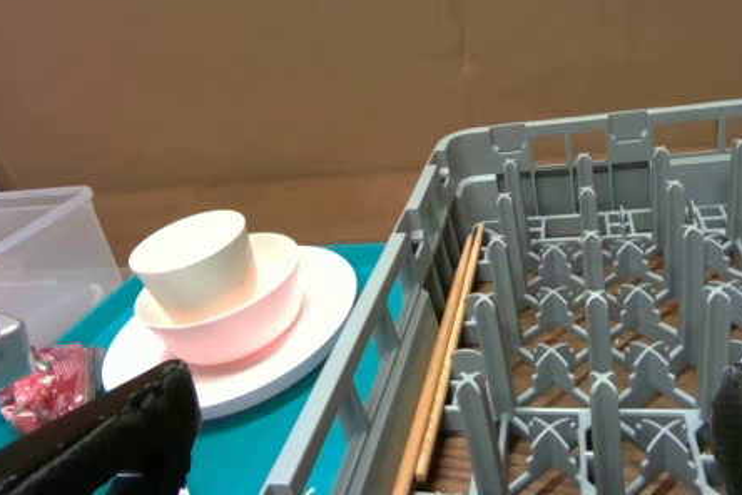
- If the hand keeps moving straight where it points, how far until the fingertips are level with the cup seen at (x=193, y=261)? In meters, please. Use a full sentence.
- Counting only the direction the gripper points, the cup seen at (x=193, y=261) is ahead of the jaw tips by 0.229 meters.
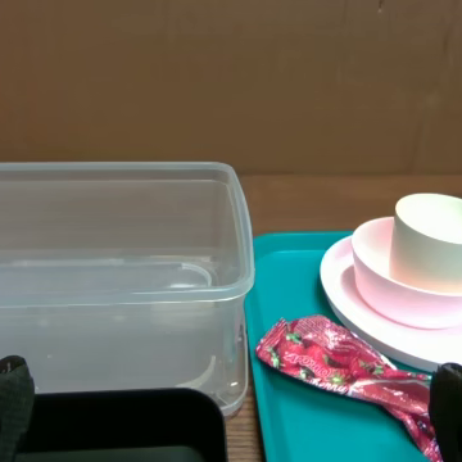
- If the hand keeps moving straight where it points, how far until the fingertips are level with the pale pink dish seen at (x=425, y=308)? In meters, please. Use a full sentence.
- Counting only the direction the gripper points, the pale pink dish seen at (x=425, y=308) is ahead of the jaw tips by 0.188 meters.
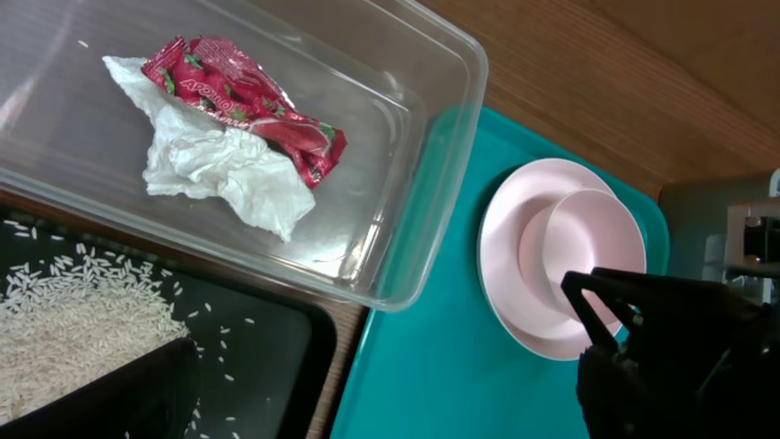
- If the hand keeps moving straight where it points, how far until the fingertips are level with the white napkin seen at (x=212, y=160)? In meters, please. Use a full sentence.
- Counting only the direction the gripper points, the white napkin seen at (x=212, y=160) is ahead of the jaw tips by 0.177 meters.
